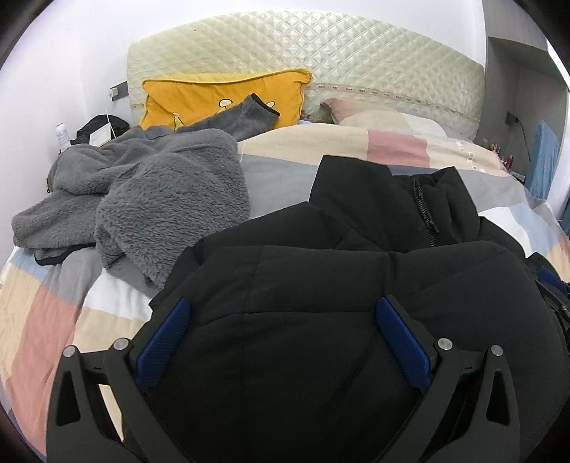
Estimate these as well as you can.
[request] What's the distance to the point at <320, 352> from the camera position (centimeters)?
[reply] 9.1cm
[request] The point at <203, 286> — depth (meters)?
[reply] 0.117m
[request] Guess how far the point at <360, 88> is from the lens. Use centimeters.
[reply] 69.9cm
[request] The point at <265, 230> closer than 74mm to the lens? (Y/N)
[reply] N
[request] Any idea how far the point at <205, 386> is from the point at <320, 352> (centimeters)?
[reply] 5.6cm
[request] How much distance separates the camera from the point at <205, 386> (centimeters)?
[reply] 7.8cm
